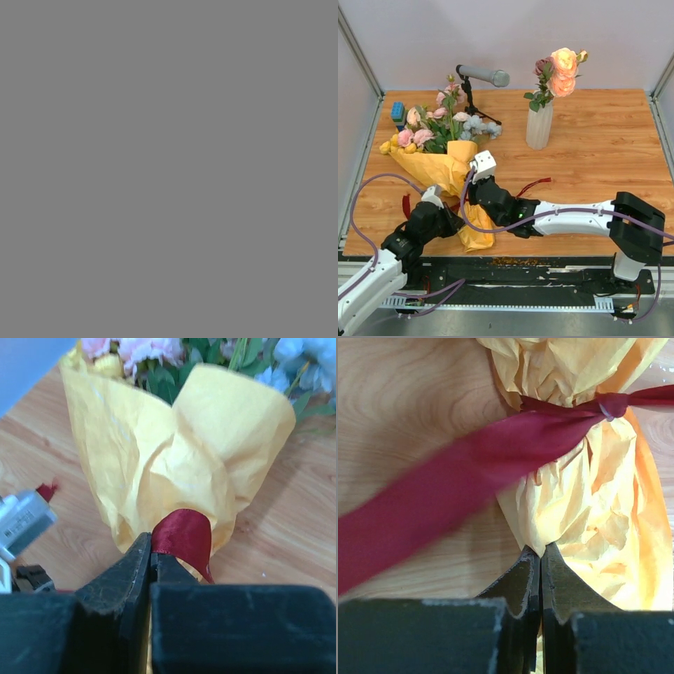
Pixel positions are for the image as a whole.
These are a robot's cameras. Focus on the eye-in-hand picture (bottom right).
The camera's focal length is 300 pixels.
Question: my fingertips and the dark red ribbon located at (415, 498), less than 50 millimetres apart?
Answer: Nope.

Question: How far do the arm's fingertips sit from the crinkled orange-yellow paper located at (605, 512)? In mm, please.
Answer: roughly 37 millimetres

